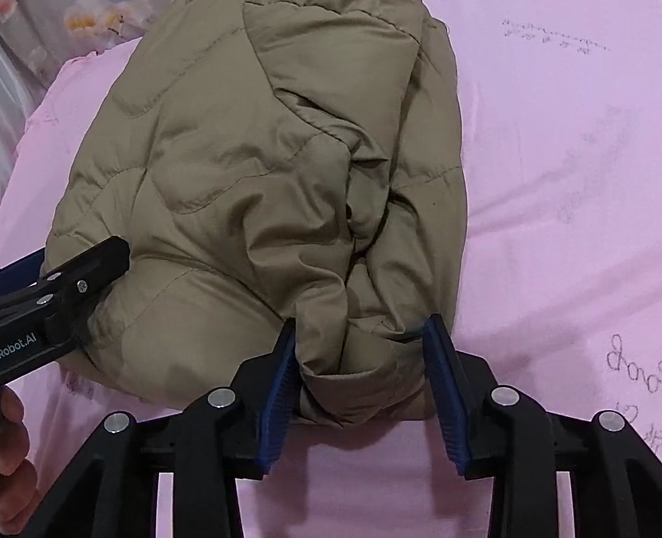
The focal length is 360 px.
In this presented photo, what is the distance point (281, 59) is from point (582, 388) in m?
0.177

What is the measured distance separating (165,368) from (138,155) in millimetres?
101

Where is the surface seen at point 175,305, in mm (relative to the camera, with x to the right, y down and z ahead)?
(-59, 15, 130)

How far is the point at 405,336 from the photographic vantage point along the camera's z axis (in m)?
0.119

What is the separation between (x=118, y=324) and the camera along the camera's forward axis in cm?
13.1

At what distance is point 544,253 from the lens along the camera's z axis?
0.145 metres

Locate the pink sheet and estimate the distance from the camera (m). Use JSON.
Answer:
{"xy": [631, 168], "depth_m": 0.140}

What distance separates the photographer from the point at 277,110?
125 millimetres

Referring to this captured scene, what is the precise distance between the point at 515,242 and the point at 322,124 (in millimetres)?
103

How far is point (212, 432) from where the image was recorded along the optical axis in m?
0.068

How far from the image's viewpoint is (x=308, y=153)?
0.118m

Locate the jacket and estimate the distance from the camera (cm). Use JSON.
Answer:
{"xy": [261, 150], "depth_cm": 12.3}

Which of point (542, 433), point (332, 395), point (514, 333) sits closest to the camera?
point (542, 433)

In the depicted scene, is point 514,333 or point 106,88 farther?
point 106,88

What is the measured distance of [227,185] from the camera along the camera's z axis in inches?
4.93

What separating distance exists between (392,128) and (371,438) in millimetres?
121

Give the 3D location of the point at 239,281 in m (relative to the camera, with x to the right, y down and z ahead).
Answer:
(-0.034, 0.005, 0.133)

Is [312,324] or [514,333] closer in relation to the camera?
[312,324]

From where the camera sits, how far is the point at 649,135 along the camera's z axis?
143 millimetres
